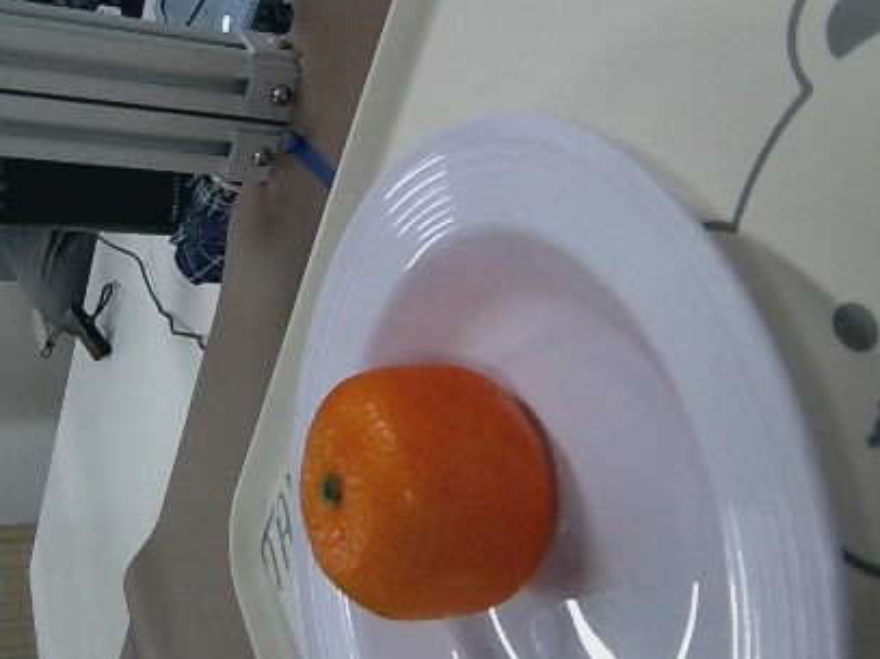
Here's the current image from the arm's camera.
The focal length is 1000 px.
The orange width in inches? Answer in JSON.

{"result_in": 2.7}

